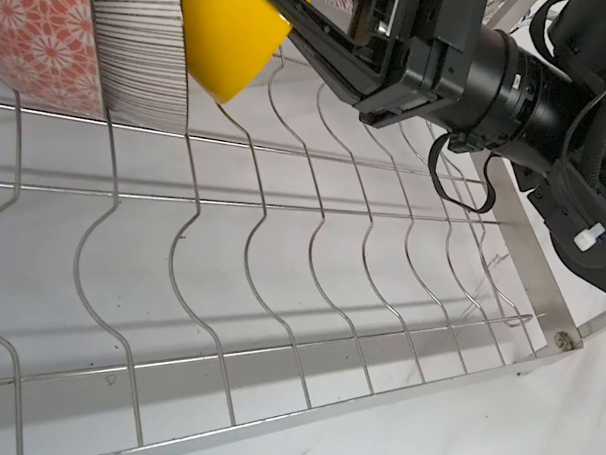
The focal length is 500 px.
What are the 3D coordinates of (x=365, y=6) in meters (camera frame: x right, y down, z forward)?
(0.031, -0.097, 0.235)

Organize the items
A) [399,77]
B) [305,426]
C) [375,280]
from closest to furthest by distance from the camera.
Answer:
[399,77] → [305,426] → [375,280]

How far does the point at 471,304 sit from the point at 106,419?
0.872 feet

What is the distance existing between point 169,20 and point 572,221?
20.3 cm

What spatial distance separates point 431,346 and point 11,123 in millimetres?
281

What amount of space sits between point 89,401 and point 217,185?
137 millimetres

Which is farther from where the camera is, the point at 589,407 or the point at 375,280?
the point at 589,407

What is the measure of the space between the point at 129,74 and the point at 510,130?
182mm

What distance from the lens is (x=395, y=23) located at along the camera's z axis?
0.729 feet

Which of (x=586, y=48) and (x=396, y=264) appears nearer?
(x=586, y=48)

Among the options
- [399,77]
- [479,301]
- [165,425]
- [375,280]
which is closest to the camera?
[399,77]

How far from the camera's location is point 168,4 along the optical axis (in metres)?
0.239

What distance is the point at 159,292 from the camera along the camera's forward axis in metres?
0.300

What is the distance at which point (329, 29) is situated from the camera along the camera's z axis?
227mm

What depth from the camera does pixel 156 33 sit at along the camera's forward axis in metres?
0.242

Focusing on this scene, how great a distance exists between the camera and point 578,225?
0.220m

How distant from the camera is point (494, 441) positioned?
343 millimetres

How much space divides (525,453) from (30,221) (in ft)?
1.123

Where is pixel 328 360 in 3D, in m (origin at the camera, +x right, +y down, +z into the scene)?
(0.019, 0.078, 0.320)

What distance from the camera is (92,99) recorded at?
0.255 meters

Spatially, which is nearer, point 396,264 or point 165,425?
point 165,425

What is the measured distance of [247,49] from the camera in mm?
249

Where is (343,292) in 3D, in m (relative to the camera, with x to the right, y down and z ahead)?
(0.030, 0.041, 0.349)
